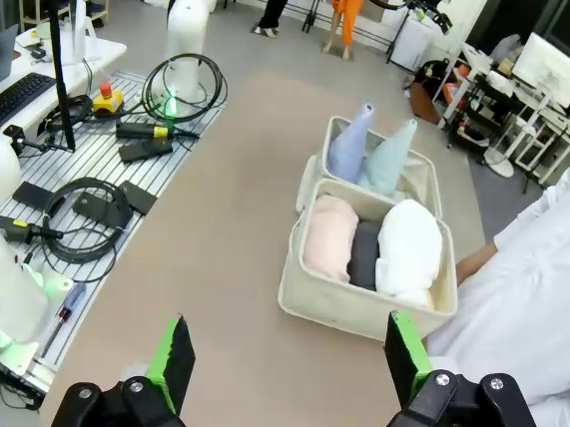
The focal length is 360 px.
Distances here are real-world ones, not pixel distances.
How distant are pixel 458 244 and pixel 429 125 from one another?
45.36 inches

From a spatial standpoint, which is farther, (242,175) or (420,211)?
(242,175)

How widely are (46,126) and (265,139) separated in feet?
2.041

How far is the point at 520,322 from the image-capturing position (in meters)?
0.494

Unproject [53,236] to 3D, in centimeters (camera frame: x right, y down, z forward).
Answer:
(-48.5, 4.8, 65.2)

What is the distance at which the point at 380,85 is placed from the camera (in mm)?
3028

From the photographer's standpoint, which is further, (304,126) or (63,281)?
(304,126)

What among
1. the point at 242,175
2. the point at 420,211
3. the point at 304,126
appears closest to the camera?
the point at 420,211

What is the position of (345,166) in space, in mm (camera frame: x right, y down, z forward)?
(118, -92, 695)

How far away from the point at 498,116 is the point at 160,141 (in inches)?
121.75

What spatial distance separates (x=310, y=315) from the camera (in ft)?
1.913

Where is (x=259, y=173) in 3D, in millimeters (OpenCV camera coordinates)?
(-53, -82, 730)

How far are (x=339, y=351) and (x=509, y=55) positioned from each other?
3278 mm

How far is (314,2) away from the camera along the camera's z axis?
11.247 ft

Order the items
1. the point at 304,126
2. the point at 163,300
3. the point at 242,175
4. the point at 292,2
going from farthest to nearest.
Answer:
the point at 292,2 → the point at 304,126 → the point at 242,175 → the point at 163,300

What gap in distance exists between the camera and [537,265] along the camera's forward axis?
1.648 ft

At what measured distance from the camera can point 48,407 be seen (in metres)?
0.393

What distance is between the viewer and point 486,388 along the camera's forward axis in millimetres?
79

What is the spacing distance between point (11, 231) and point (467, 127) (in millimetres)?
3188

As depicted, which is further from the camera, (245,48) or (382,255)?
(245,48)

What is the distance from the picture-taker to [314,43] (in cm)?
316.6

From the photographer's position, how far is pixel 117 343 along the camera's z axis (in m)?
0.482

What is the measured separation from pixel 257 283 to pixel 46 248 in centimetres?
45.6
